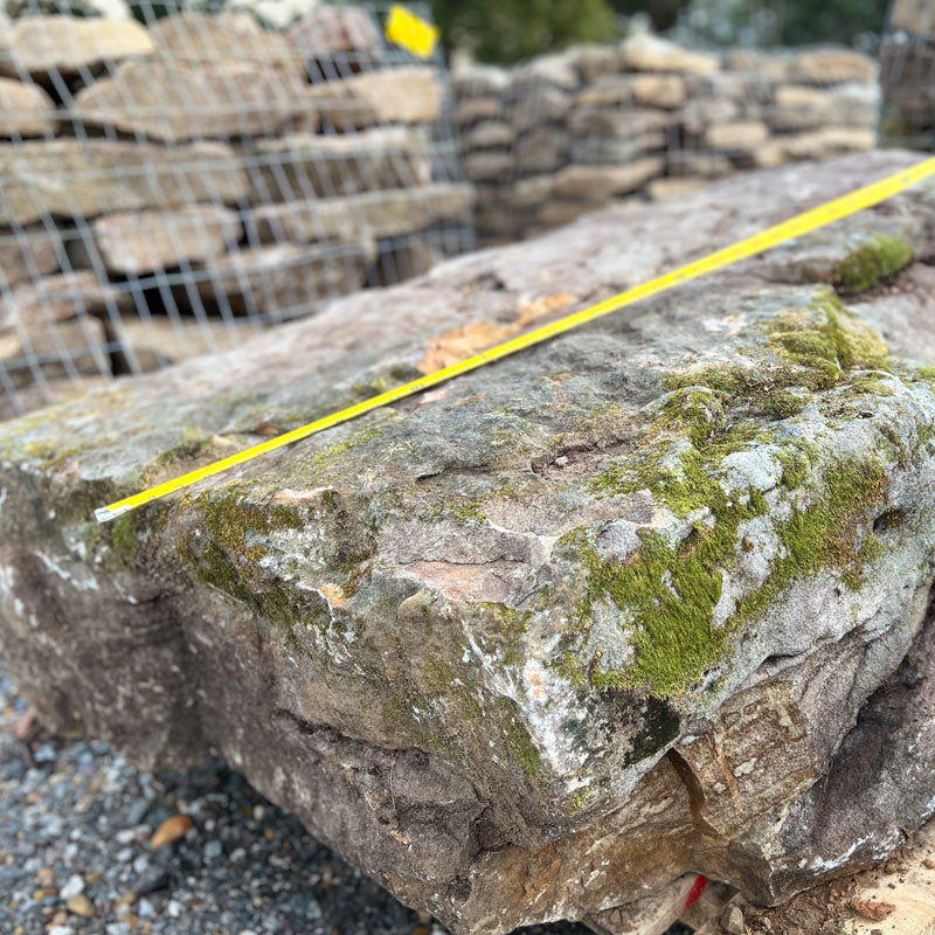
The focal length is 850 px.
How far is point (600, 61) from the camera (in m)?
6.383
